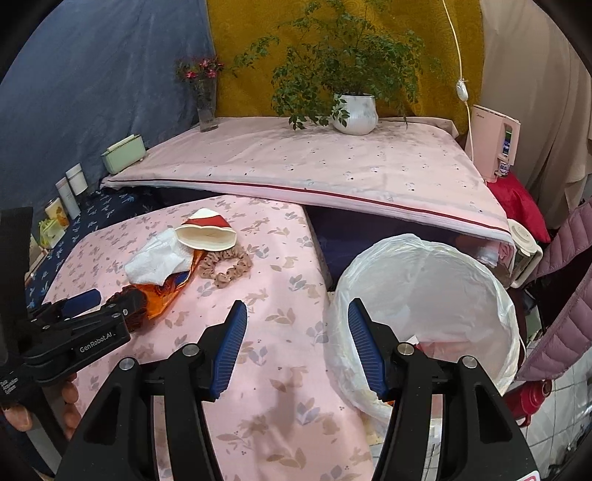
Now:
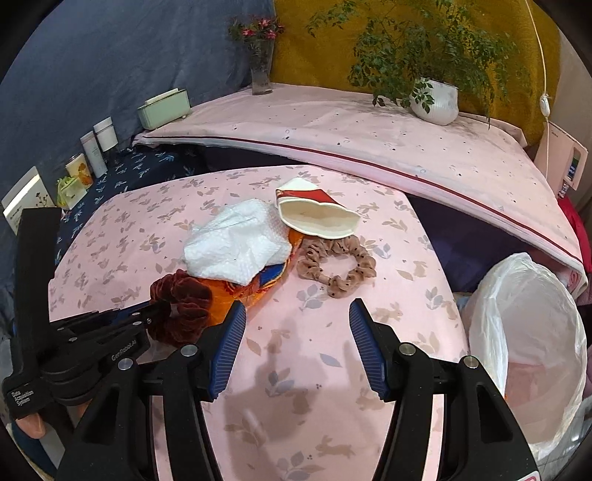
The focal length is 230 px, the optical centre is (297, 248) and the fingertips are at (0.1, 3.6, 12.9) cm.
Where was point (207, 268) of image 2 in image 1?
[139, 277]
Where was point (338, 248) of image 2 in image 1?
[227, 255]
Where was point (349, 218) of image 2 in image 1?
[228, 235]
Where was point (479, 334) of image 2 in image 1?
[333, 306]
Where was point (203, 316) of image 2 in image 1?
[143, 312]
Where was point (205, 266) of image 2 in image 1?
[138, 276]
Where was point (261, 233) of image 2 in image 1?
[172, 251]
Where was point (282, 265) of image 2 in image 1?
[189, 271]
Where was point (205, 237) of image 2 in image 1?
[136, 257]
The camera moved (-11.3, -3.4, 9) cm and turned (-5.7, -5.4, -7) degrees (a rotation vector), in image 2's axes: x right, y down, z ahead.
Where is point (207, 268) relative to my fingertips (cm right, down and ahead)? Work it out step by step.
In image 1: (139, 277)
Lens distortion: too large to triangulate
Depth ≈ 18.3 cm
Right of the camera ≈ -7.6 cm
Down from the camera ≈ 1.6 cm
Offset = (right, down, depth) - fingertips = (-7.6, 1.6, 18.3) - (0.1, 3.6, 12.9) = (-7.7, -2.0, 5.4) cm
Is that point where the fingertips would close? no
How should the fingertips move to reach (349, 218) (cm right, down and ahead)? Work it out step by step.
In image 1: (228, 235)
Lens distortion: small
Corrected for the turn = (228, 235) rotated by (5.7, 5.4, 7) degrees = (254, 205)
Parallax in x = 254 - 349 = -95 px
Pixels from centre = 254 - 297 = -43 px
Depth = (focal length × move right - pixels from centre × move ahead) / parallax = (230 × (-11.3) - (-43) × 9) / (-95) = (-2599 - (-387)) / (-95) = -2212 / (-95) = 23.3 cm
Right of the camera ≈ 5.4 cm
Down from the camera ≈ -3.2 cm
Offset = (right, down, depth) - fingertips = (5.4, -3.2, 23.3) - (0.1, 3.6, 12.9) = (5.3, -6.8, 10.4) cm
Is that point where the fingertips would close? no
